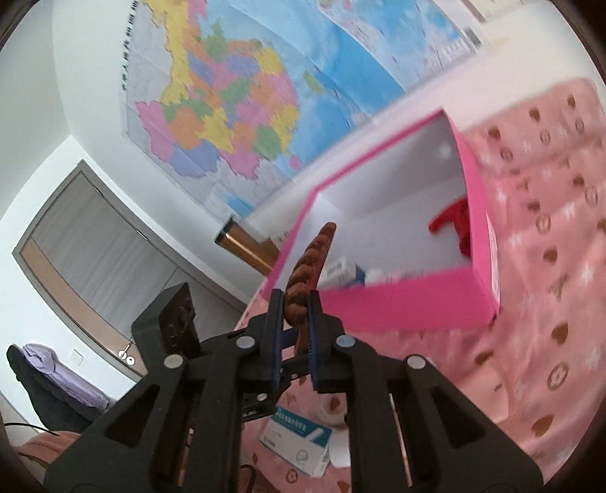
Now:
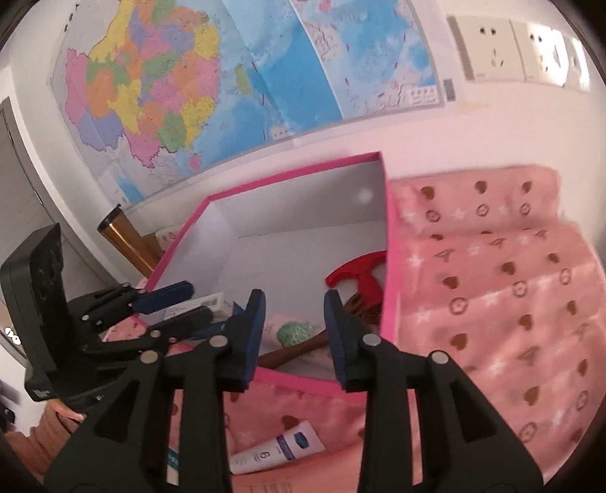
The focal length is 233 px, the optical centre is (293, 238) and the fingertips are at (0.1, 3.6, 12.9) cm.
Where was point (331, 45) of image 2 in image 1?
[368, 34]
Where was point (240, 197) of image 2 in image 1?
[342, 182]
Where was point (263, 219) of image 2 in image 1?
[366, 196]
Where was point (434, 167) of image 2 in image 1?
[490, 109]
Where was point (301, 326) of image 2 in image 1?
[416, 274]
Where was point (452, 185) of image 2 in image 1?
[511, 120]
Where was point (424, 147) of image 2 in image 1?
[476, 94]
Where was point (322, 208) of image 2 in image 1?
[413, 172]
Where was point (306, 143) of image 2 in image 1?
[383, 120]
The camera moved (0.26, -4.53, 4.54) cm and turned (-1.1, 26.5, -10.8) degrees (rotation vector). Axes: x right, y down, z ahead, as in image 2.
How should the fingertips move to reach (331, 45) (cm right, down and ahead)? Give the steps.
Same point in image 1: (368, 34)
Lens distortion: too large to triangulate
Depth by eye ≈ 19.7 cm
Right of the camera ≈ 4.3 cm
Down from the camera ≈ -22.0 cm
From the fingertips = (right, down, depth) - fingertips = (4.3, -22.0, 19.7) - (0.1, 3.6, 12.9) = (4.2, -25.6, 6.8) cm
Would the fingertips close on that exact spot? no
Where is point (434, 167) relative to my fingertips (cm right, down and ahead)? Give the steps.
Same point in image 1: (490, 109)
Lens distortion: too large to triangulate
Depth by eye ≈ 26.1 cm
Right of the camera ≈ 18.8 cm
Down from the camera ≈ -9.4 cm
From the fingertips = (right, down, depth) - fingertips = (18.8, -9.4, 26.1) - (0.1, 3.6, 12.9) = (18.7, -13.0, 13.2) cm
Would the fingertips close on that exact spot? no
